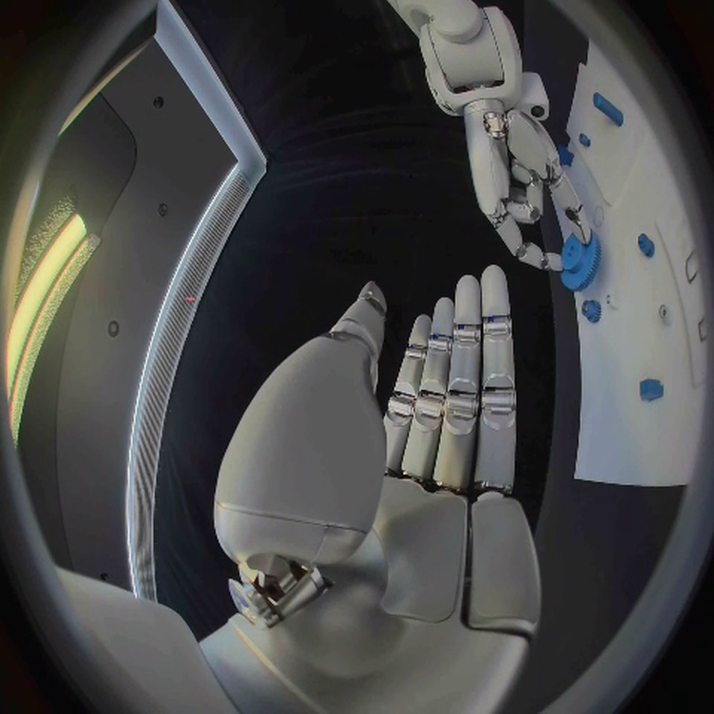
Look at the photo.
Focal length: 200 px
Prompt: what depth is the spot at pixel (235, 153) at
(Unit: meters)
Response: 1.054

Prompt: How far from the spot at pixel (235, 153) is the spot at pixel (338, 229)? (Unit: meters)
Response: 1.129

Prompt: Estimate depth: the spot at pixel (338, 229). (Unit: meters)
Response: 0.863

Prompt: Can you tell if the spot at pixel (515, 295) is closer to the camera than the spot at pixel (228, 249)?
Response: yes

